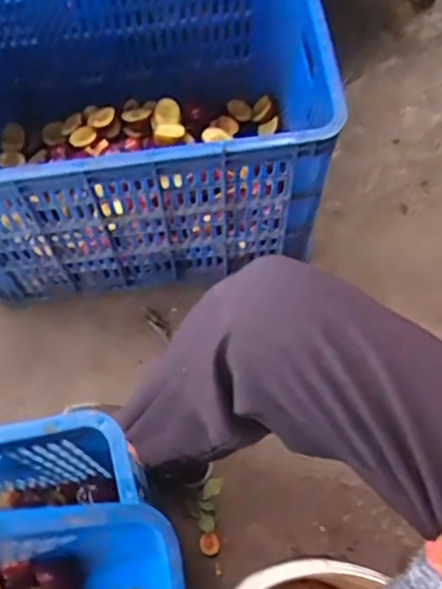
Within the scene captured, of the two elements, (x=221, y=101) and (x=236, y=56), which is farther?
(x=221, y=101)

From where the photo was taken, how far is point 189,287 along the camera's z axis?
96.1 cm

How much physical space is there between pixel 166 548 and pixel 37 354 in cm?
55.5

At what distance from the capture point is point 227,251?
2.918 feet

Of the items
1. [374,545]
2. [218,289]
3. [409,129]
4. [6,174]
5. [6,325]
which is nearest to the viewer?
[218,289]

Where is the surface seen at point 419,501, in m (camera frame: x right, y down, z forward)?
(0.149, 0.155, 0.415)

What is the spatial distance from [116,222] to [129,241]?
0.157ft

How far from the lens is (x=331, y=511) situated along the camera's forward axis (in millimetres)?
779

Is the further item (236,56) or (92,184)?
(236,56)

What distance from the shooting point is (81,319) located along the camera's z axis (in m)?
0.93

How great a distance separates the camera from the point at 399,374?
0.43m

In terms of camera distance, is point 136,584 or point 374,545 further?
point 374,545

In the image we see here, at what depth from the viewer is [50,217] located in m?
0.77

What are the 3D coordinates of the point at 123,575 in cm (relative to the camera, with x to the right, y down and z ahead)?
(-8.4, 24.1, 45.9)

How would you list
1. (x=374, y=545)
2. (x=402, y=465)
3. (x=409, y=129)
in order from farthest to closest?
1. (x=409, y=129)
2. (x=374, y=545)
3. (x=402, y=465)

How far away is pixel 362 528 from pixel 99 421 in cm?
44.5

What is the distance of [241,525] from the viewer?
76.9 cm

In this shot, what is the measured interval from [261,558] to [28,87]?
2.803 feet

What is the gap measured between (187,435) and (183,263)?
37.2 centimetres

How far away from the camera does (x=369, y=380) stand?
1.386 feet

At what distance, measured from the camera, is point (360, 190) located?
1109 millimetres

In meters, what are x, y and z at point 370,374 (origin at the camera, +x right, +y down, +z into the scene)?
(0.111, 0.060, 0.424)

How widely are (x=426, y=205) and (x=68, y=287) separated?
60.7 centimetres
